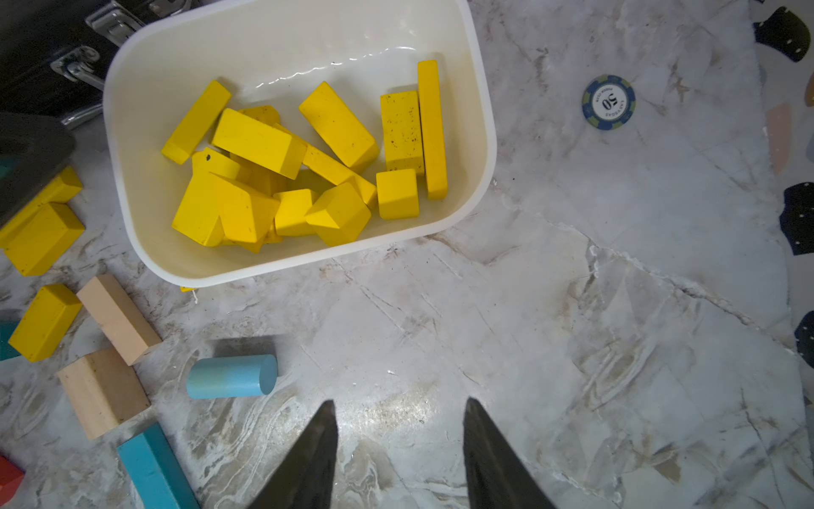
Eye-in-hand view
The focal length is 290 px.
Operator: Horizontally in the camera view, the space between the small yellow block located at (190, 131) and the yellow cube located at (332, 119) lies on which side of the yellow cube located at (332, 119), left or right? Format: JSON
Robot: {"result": "left"}
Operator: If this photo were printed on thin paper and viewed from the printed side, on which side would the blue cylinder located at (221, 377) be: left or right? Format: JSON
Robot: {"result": "left"}
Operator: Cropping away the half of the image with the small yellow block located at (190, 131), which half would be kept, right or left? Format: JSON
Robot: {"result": "right"}
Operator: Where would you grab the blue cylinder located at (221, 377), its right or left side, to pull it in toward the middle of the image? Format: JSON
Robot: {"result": "right"}
